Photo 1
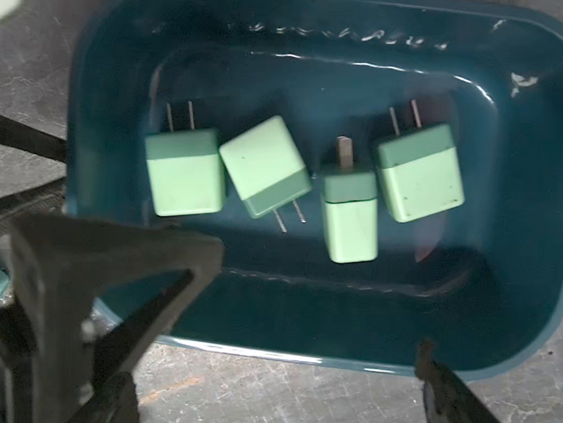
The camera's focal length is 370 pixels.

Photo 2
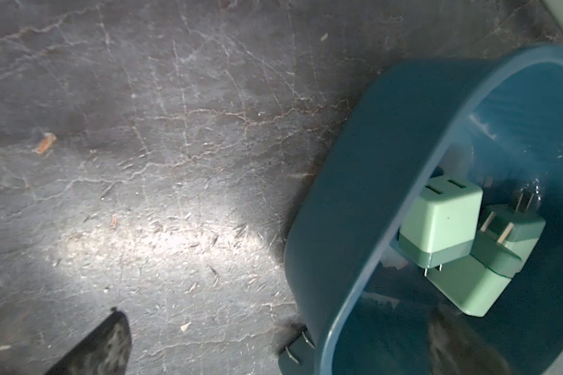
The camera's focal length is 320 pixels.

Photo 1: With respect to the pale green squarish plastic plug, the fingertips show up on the right side of the frame.
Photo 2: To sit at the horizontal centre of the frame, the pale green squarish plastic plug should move left.
